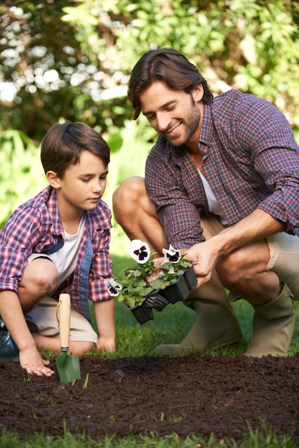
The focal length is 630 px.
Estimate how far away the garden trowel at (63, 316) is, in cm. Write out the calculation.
Endpoints: (60, 294), (72, 383)
Real size ~ 32.4 cm
Size in pixels = sqrt((72 - 60)**2 + (383 - 294)**2) = 90 px
Distance from the camera = focal length * real size / size in pixels = 630 * 32.4 / 90 = 226.8 cm
